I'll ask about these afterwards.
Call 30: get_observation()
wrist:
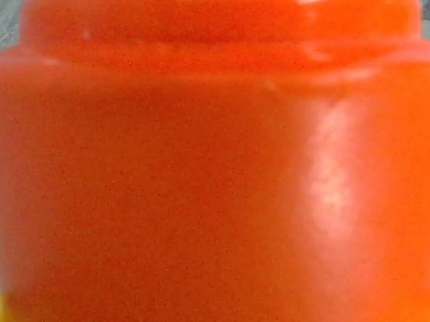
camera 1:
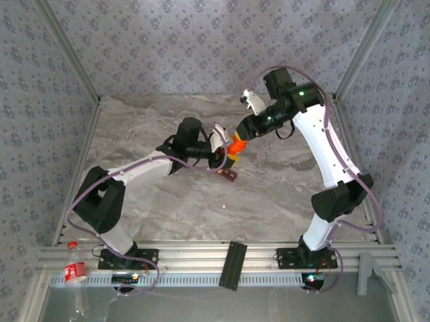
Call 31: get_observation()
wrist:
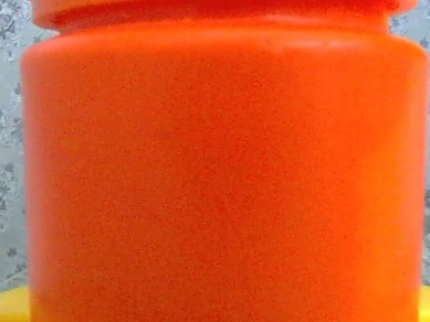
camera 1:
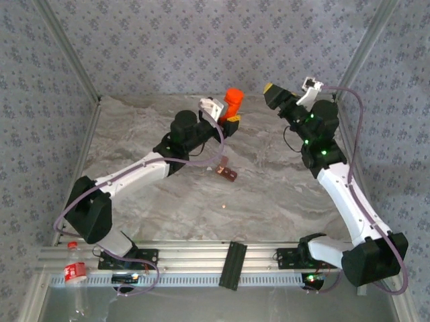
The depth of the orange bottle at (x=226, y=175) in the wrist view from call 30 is 43 millimetres.
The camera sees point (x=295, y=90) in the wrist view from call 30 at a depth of 41 millimetres.
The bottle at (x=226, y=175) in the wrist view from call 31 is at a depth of 45 millimetres.
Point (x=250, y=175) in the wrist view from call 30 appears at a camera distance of 43 millimetres.
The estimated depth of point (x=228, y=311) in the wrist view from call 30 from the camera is 47 millimetres.
